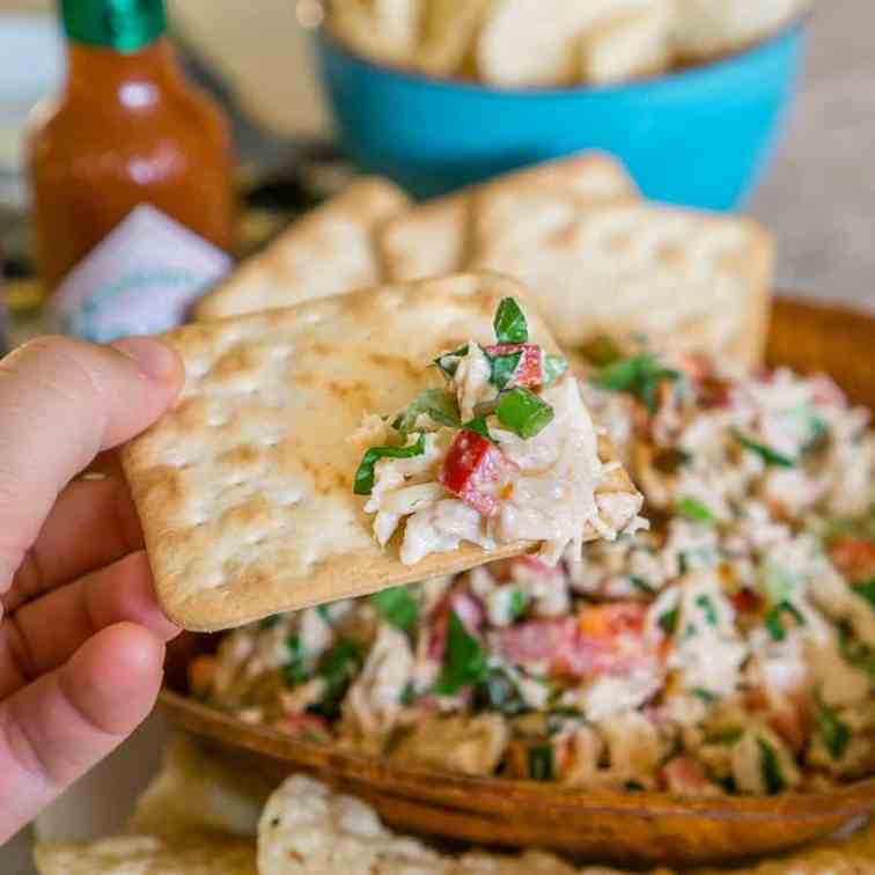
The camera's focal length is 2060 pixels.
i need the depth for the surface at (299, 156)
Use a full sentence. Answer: Measured from the camera, the surface at (299, 156) is 634 mm away.
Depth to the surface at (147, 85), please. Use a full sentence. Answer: From the lens, the surface at (147, 85) is about 488 mm away.
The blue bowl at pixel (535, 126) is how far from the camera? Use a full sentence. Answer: The estimated depth of the blue bowl at pixel (535, 126) from the camera is 526 mm.
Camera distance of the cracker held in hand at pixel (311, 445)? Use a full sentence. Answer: Measured from the camera, the cracker held in hand at pixel (311, 445) is 372 mm away.
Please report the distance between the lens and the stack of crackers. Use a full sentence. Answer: From the lens, the stack of crackers is about 499 mm away.
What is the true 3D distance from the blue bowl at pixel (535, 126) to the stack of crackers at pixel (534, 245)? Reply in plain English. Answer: Straight-line distance, the blue bowl at pixel (535, 126) to the stack of crackers at pixel (534, 245): 43 mm.
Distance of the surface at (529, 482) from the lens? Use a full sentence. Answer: The estimated depth of the surface at (529, 482) from the camera is 348 mm.
